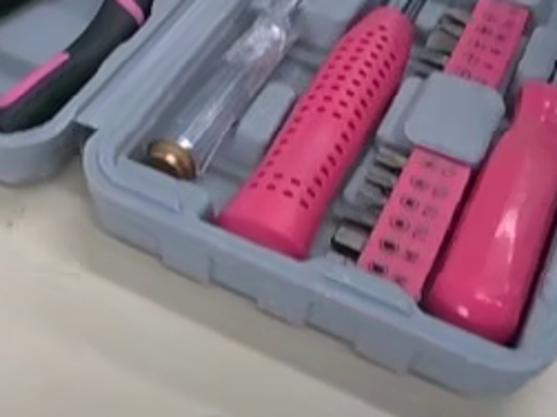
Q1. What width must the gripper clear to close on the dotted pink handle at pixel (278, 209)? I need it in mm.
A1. 21 millimetres

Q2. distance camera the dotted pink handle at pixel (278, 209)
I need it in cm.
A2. 20.7 centimetres

